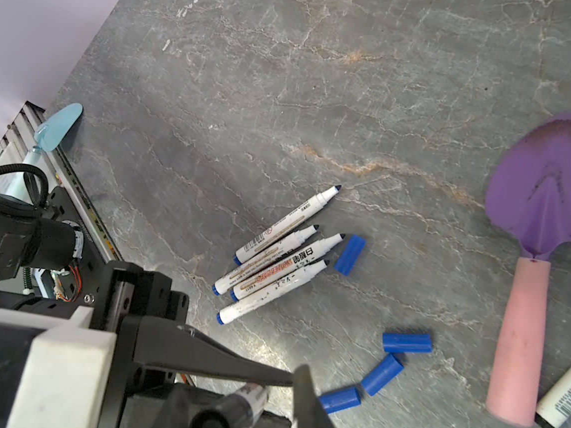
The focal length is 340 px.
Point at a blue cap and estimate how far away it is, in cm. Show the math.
Location: (343, 265)
Edge pixels: (340, 272), (359, 236)
Apparent span = √((359 − 340)² + (272 − 236)²) = 41 px
Actual span ≈ 3.4 cm
Depth = focal length × actual span / apparent span = 340 × 3.4 / 41 = 28.2 cm
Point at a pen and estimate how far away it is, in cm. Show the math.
Location: (313, 205)
Edge pixels: (235, 261), (341, 185)
Apparent span = √((341 − 235)² + (261 − 185)²) = 130 px
Actual span ≈ 12.5 cm
Depth = focal length × actual span / apparent span = 340 × 12.5 / 130 = 32.7 cm
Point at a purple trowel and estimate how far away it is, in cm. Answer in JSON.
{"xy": [557, 184], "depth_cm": 22.6}
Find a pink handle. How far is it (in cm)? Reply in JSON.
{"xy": [517, 367], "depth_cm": 21.6}
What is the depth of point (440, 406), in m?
0.252
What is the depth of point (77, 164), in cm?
52.0
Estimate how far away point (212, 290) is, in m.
0.364
